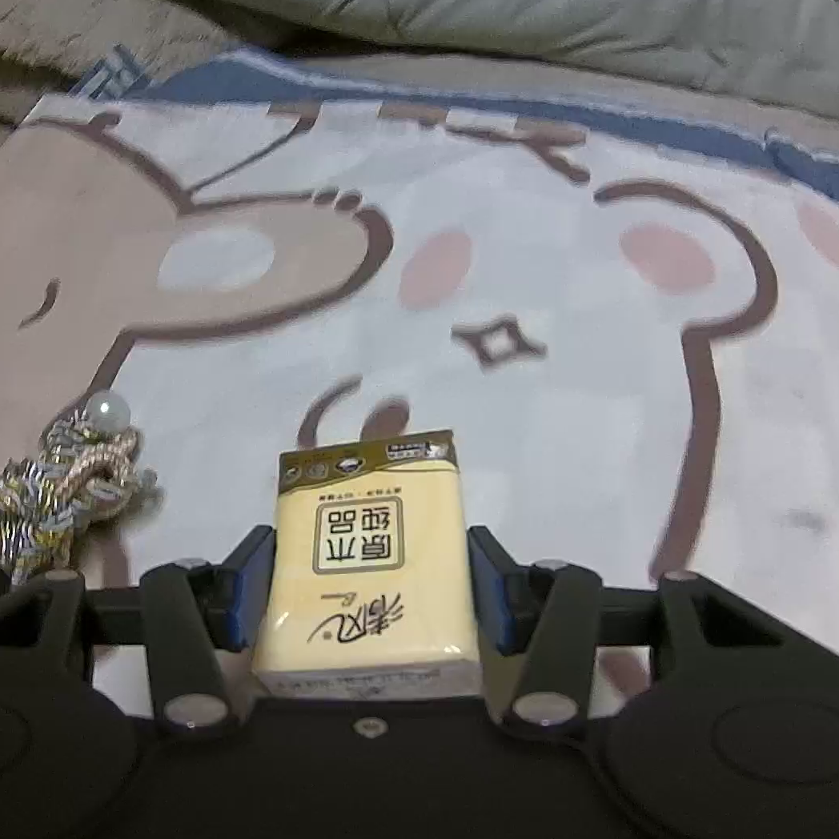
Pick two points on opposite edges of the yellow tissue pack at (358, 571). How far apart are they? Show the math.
Actual size ≈ 4.0 cm
Edges: (272, 580), (467, 561)
Size in pixels = √((467 − 272)² + (580 − 561)²) = 196 px
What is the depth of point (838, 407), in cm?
18.3
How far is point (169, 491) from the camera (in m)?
0.209
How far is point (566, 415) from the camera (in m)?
0.201
